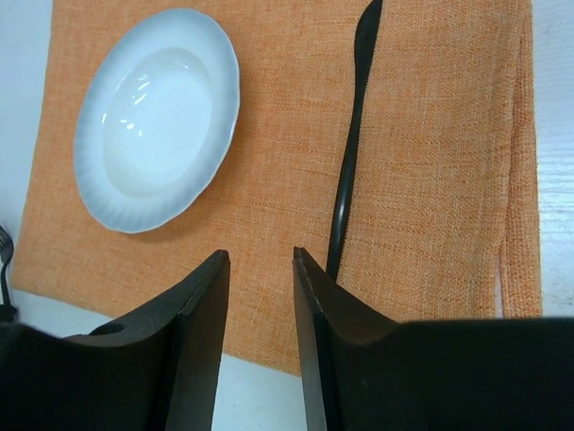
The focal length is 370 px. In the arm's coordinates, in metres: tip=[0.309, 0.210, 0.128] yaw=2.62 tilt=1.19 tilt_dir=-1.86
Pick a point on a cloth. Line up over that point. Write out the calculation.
Cloth: at (445, 217)
Where the gripper would land: (341, 273)
Offset right in the picture ≈ 0.062 m
Offset up in the picture ≈ 0.025 m
Picture right, in the arm's axes = (cos(yaw), sin(yaw)) = (cos(2.62), sin(2.62)) = (-0.867, 0.498)
Picture up, in the arm's axes = (-sin(yaw), cos(yaw)) = (-0.498, -0.867)
Move = offset right · picture right + offset up · picture up = 0.062 · (-0.867, 0.498) + 0.025 · (-0.498, -0.867) = (-0.066, 0.009) m
Target = tip + move = (0.309, 0.210) + (-0.066, 0.009) = (0.243, 0.219) m
Length of the move = √((-0.066)² + 0.009²) = 0.067 m
Lined up before the move (within 0.02 m)? 0.067 ≥ 0.02, so no
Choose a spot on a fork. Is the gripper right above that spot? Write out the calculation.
Fork: at (0, 236)
Where the gripper would land: (341, 273)
Offset right in the picture ≈ -0.424 m
Offset up in the picture ≈ 0.063 m
Picture right, in the arm's axes = (cos(yaw), sin(yaw)) = (cos(2.62), sin(2.62)) = (-0.867, 0.498)
Picture up, in the arm's axes = (-sin(yaw), cos(yaw)) = (-0.498, -0.867)
Move = offset right · picture right + offset up · picture up = -0.424 · (-0.867, 0.498) + 0.063 · (-0.498, -0.867) = (0.336, -0.266) m
Target = tip + move = (0.309, 0.210) + (0.336, -0.266) = (0.645, -0.056) m
Length of the move = √(0.336² + (-0.266)²) = 0.429 m
Lined up (within 0.02 m)? 0.429 ≥ 0.02, so no
